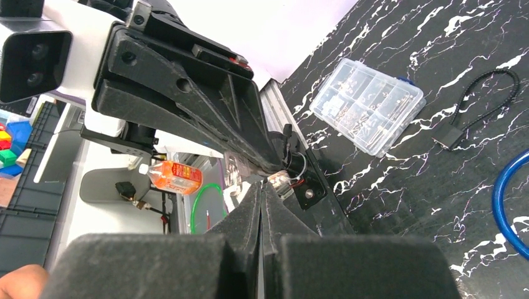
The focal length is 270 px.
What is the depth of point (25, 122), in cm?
234.1
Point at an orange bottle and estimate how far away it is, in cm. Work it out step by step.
Position in the image: (175, 177)
Endpoints: (139, 167), (201, 185)
Apparent span = sqrt((201 - 139)^2 + (185 - 167)^2) = 65 px
True span: about 20.3 cm
Distance = focal length * true span / apparent span = 270 * 20.3 / 65 = 84.3 cm
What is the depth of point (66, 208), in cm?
210.9
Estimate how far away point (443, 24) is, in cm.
48.7
